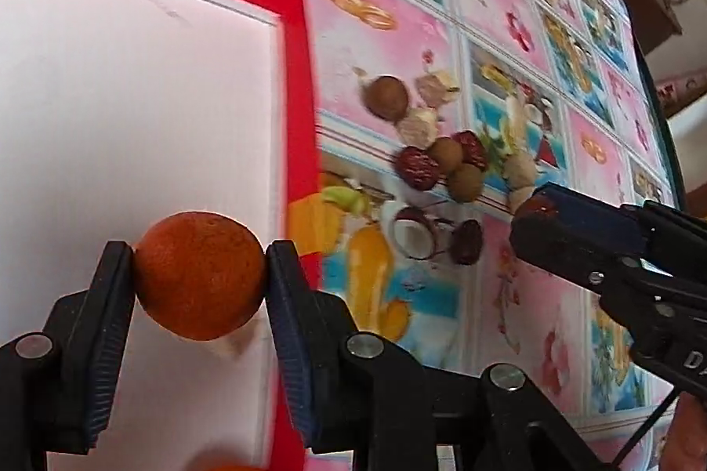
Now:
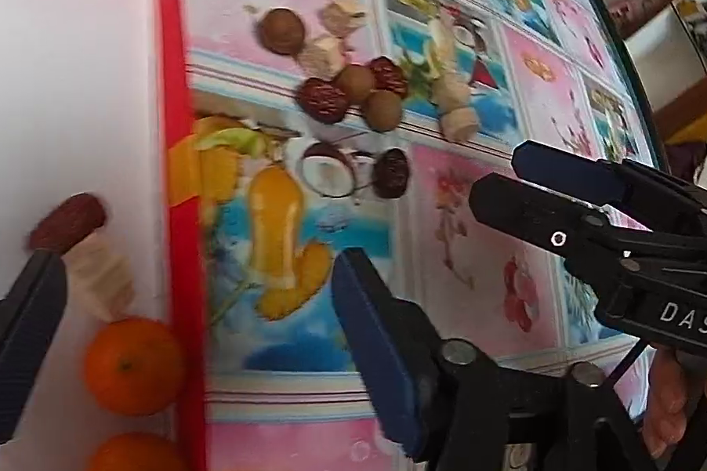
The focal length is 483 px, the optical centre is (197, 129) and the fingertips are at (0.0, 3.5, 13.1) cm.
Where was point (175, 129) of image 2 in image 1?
[301, 184]
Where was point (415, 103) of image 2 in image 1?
[490, 177]
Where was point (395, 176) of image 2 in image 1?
[469, 245]
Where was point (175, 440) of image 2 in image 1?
out of view
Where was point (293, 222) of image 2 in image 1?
[382, 279]
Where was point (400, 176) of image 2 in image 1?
[473, 246]
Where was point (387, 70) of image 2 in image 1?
[472, 144]
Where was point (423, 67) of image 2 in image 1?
[498, 142]
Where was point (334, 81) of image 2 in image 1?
[429, 151]
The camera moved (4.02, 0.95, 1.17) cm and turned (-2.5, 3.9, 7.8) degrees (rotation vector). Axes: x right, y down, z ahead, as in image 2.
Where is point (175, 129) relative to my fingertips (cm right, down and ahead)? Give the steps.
In image 1: (301, 184)
Lens distortion: small
With the camera's turn undone = (301, 184) rotated by (2.5, -3.9, -7.8) degrees = (272, 150)
Parallax in x = 272 - 175 = 97 px
Pixels from centre = 272 - 197 = 75 px
Depth = (focal length · move right - pixels from centre · move ahead) / parallax = (483 · 4.02 - 75 · 1.17) / 97 = (1941.66 - 87.75) / 97 = 1853.91 / 97 = 19.1 cm
Right of the camera = (x - centre x) · depth / focal length = (175 - 197) · 19.1 / 483 = -0.9 cm
Down from the camera = (y - centre y) · depth / focal length = (129 - 129) · 19.1 / 483 = 0.0 cm
From the fingertips = (right, down, depth) - fingertips = (-0.9, 0.0, 19.1) - (0.0, 3.5, 13.1) = (-0.9, -3.5, 6.0) cm
Would closing now pinch that exact spot? no
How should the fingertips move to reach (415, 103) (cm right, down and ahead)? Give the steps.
In image 1: (490, 177)
Lens distortion: too large to triangulate
Estimated depth ≈ 27.5 cm
Right of the camera ≈ 13.4 cm
Down from the camera ≈ -1.6 cm
From the fingertips = (right, down, depth) - fingertips = (13.4, -1.6, 27.5) - (0.0, 3.5, 13.1) = (13.4, -5.1, 14.4) cm
Would closing now pinch that exact spot? no
